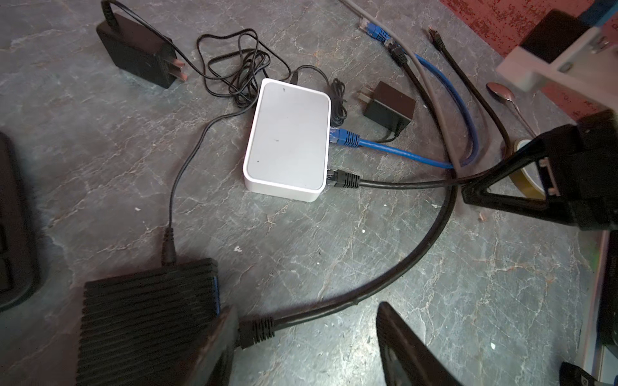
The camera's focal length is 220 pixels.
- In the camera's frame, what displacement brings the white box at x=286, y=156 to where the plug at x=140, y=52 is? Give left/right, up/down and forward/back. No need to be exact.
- Left 5 inches; up 3 inches; back 0 inches.
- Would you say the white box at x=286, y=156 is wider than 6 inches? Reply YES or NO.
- NO.
